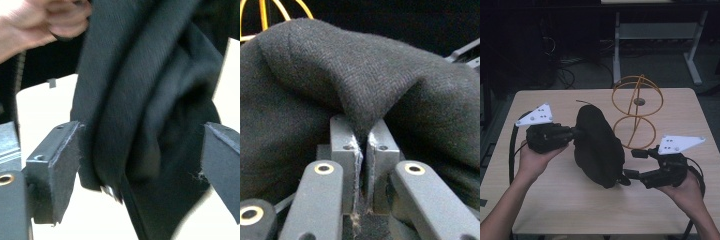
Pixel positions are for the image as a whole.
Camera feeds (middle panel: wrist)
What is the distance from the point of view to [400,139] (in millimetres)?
134

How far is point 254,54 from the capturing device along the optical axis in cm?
10.1

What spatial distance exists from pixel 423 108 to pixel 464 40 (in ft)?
4.55

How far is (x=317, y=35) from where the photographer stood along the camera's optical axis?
0.322 ft

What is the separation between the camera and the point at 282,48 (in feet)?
0.30

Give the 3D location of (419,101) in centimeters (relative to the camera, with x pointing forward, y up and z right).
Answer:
(9.8, 0.8, 2.4)

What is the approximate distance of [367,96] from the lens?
8.9 cm

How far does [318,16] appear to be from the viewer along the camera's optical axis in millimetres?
1498

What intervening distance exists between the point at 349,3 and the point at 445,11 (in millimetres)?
539

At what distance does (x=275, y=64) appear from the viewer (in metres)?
0.09

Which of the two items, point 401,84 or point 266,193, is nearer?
point 401,84

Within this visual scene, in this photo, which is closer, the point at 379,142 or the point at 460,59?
the point at 379,142

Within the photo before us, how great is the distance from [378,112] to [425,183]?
0.107 feet

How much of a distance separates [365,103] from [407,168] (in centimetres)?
2.8

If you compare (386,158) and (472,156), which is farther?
(472,156)

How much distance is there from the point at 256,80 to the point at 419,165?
0.08 meters

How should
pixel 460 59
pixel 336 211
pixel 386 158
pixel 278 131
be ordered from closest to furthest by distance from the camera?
pixel 336 211 → pixel 386 158 → pixel 278 131 → pixel 460 59

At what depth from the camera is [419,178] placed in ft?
0.23

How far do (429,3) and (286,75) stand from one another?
4.491ft

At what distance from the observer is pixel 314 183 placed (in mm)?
64

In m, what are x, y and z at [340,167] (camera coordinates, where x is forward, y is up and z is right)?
(0.072, -0.015, -0.006)

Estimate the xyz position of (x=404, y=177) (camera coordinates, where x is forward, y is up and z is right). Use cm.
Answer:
(7.1, -1.7, 1.3)

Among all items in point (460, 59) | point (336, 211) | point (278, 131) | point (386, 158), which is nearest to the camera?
point (336, 211)
